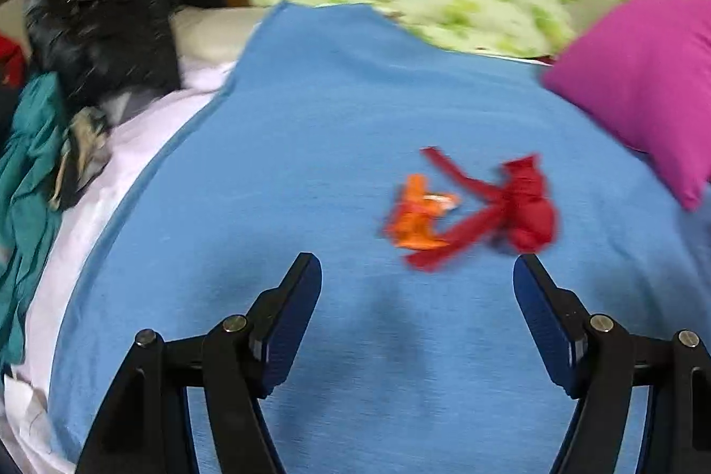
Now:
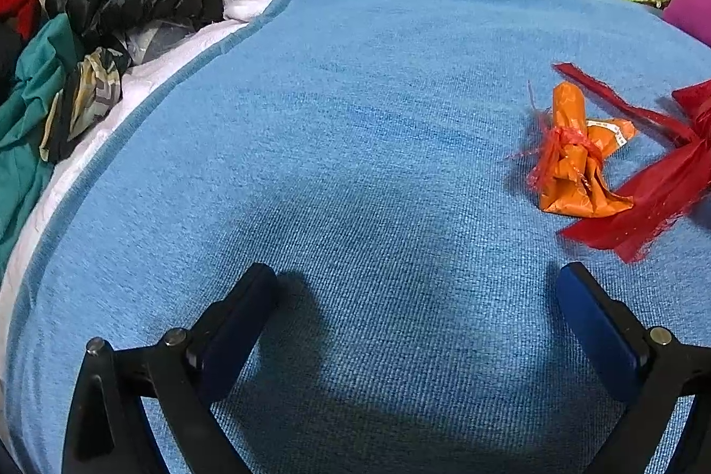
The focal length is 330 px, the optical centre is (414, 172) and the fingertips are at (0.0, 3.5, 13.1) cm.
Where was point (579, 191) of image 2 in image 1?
[413, 237]
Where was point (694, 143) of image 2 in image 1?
[500, 203]
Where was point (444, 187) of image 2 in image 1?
[339, 235]
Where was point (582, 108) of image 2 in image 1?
[422, 188]
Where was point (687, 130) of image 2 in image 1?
[498, 195]
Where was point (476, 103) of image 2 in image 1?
[363, 182]
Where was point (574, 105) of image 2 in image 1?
[417, 187]
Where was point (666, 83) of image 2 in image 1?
[508, 153]
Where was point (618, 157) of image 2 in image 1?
[447, 213]
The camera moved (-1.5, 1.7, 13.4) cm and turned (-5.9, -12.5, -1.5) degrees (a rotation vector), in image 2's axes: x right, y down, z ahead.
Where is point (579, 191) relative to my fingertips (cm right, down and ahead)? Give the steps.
Same point in image 1: (413, 237)
Lens distortion: too large to triangulate
Estimated depth ≈ 12.6 cm
Right of the camera ≈ 6.9 cm
Down from the camera ≈ 0.8 cm
From the fingertips = (right, down, depth) − fingertips = (6.9, 0.8, 12.6) − (0.0, 3.5, 13.1) = (6.9, -2.7, -0.5) cm
Between the fingers? no
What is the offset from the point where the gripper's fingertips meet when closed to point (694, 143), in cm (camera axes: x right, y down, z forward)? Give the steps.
Same point in image 1: (500, 203)
Lens distortion: too large to triangulate
Estimated depth ≈ 14.0 cm
Right of the camera ≈ 16.3 cm
Down from the camera ≈ -1.7 cm
From the fingertips = (right, down, depth) − fingertips = (16.3, -1.7, 14.0) − (0.0, 3.5, 13.1) = (16.3, -5.2, 0.9) cm
Between the fingers? no
